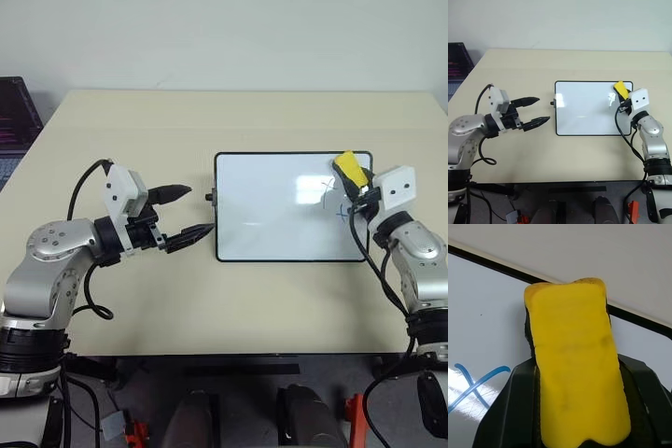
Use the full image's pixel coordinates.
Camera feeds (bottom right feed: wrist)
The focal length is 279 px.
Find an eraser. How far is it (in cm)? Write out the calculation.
Pixel: (578, 377)
Opposite edges: (539, 369), (617, 360)
Size in pixels = √((617 − 539)² + (369 − 360)²) = 79 px
True size ≈ 2.6 cm
Depth = focal length × true size ÷ size in pixels = 279 × 2.6 ÷ 79 = 9.2 cm
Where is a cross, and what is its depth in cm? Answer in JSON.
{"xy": [473, 387], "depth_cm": 12.1}
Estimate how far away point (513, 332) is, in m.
0.13
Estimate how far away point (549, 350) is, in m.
0.09
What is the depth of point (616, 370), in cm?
8.9
